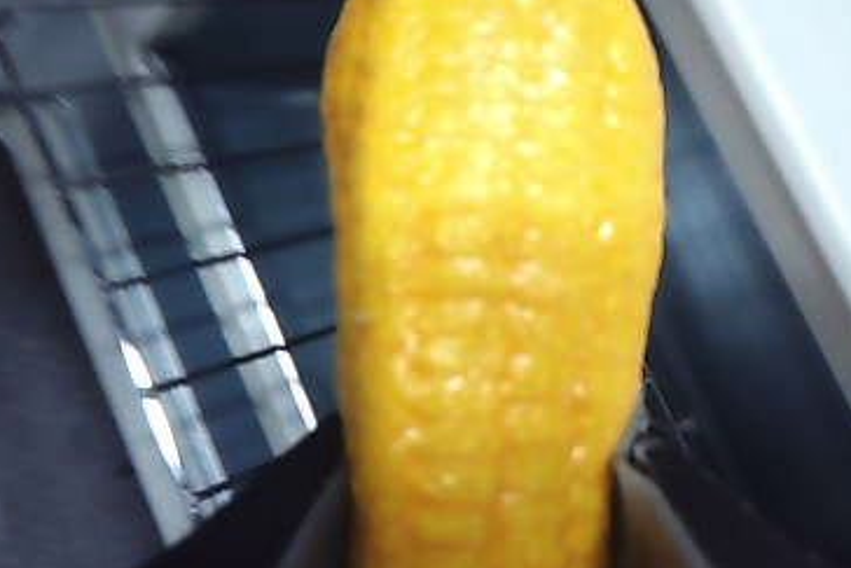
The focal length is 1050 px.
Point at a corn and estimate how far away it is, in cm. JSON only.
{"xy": [492, 89], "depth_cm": 10.1}
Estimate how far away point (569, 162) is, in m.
0.104
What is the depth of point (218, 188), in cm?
29.4
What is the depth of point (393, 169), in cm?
10.2
